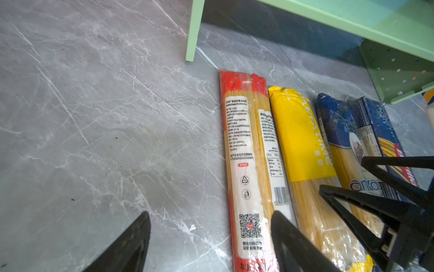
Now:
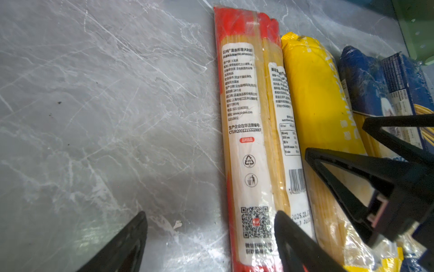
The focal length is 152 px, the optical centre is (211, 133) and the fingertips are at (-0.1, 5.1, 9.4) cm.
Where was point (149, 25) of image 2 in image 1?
[174, 83]
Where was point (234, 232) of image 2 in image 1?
[234, 233]
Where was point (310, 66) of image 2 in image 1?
[290, 110]
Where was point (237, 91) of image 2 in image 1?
[235, 130]
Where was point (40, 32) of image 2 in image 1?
[106, 91]
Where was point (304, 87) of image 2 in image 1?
[286, 125]
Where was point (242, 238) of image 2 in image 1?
[240, 238]
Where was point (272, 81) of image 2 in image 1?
[261, 122]
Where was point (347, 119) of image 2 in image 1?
[320, 149]
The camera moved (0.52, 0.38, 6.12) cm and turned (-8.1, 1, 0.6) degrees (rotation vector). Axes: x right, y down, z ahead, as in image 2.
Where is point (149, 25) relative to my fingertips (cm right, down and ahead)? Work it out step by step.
Same point in image 1: (174, 83)
Lens distortion: small
Corrected for the turn = (174, 83) rotated by (8.1, -1, -0.6) degrees = (168, 58)
Shift in y = 58 - 25 = 33 px
Pixels from centre = 58 - 133 = -75 px
Depth = (focal length * move down - pixels from centre * move ahead) / shift = (152 * 0.38 - (-75) * 6.12) / 33 = (57.76 - (-459)) / 33 = 516.76 / 33 = 15.7 cm
Right of the camera ≈ -6.4 cm
Down from the camera ≈ -10.4 cm
Offset = (right, down, depth) - fingertips = (-6.4, -10.4, 15.7) - (-0.1, 5.1, 9.4) = (-6.3, -15.5, 6.3) cm
Would the fingertips close on that exact spot? no
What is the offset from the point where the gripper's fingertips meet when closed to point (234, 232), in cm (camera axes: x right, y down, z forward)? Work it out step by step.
Same point in image 1: (234, 233)
Lens distortion: small
Corrected for the turn = (234, 233) rotated by (8.1, -1, -0.6) degrees = (230, 204)
Shift in y = 204 - 232 = -28 px
Pixels from centre = 204 - 133 = 71 px
Depth = (focal length * move down - pixels from centre * move ahead) / shift = (152 * 0.38 - 71 * 6.12) / (-28) = (57.76 - 434.52) / (-28) = -376.76 / (-28) = 13.5 cm
Right of the camera ≈ 2.1 cm
Down from the camera ≈ 8.2 cm
Offset = (right, down, depth) - fingertips = (2.1, 8.2, 13.5) - (-0.1, 5.1, 9.4) = (2.2, 3.1, 4.1) cm
Would the fingertips close on that exact spot? no
